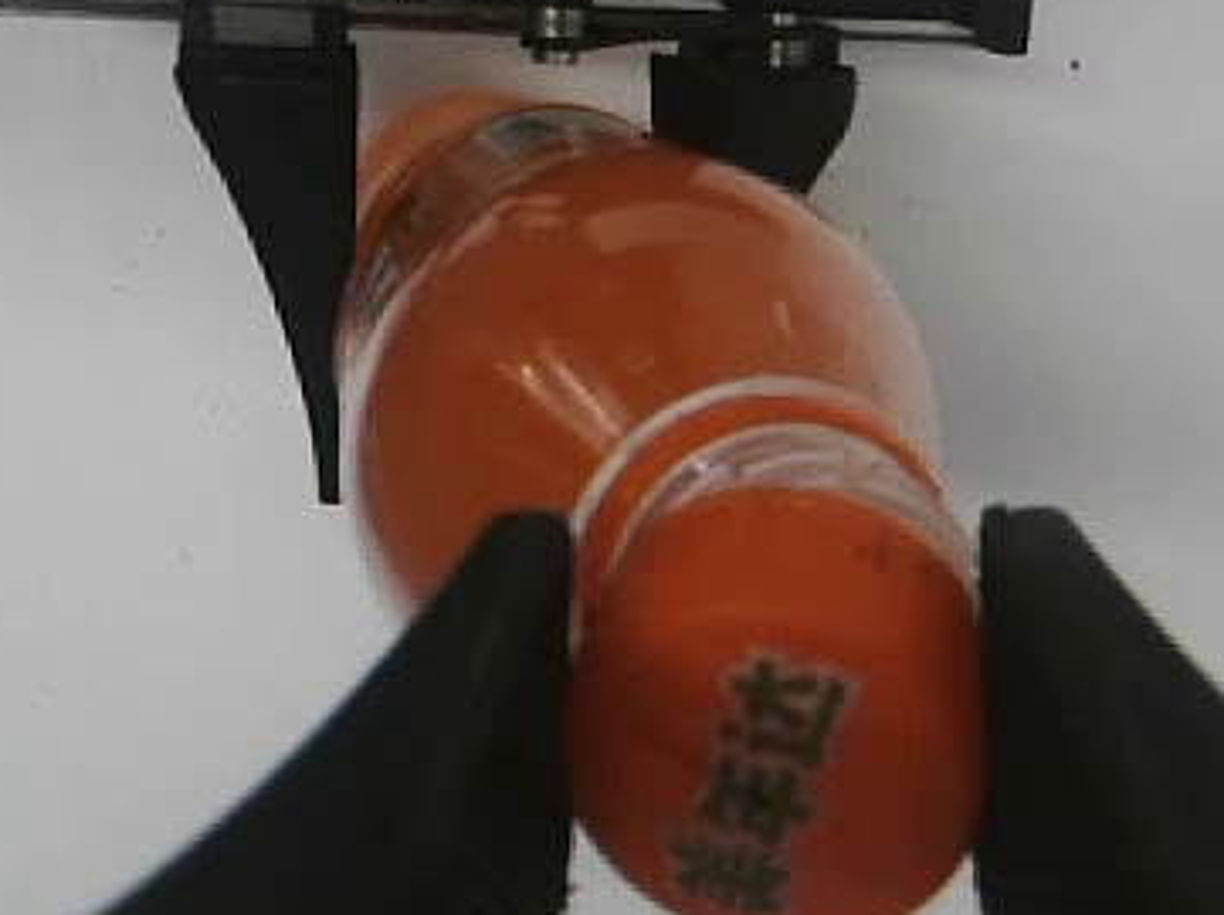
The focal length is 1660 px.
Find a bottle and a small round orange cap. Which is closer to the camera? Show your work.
Bottle: at (605, 330), depth ≈ 14.7 cm
Small round orange cap: at (778, 676), depth ≈ 10.3 cm
Depths: 10.3 < 14.7
Closer: small round orange cap
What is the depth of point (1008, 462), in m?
0.373
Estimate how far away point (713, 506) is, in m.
0.108
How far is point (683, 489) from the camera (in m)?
0.113
